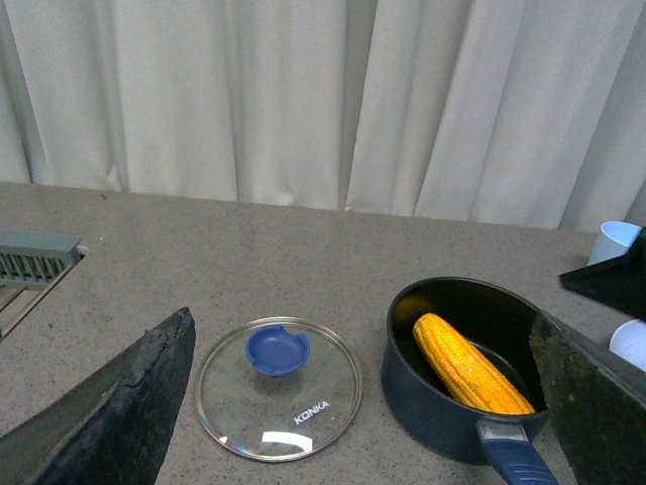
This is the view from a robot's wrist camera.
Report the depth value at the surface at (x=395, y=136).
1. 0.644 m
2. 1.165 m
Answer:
1
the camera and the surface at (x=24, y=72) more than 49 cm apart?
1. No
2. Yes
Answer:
2
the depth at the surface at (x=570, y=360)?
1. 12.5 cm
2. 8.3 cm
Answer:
2
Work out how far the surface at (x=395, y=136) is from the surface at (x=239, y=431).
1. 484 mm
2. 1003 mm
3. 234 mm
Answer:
1
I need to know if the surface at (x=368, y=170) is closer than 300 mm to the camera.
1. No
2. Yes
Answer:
1
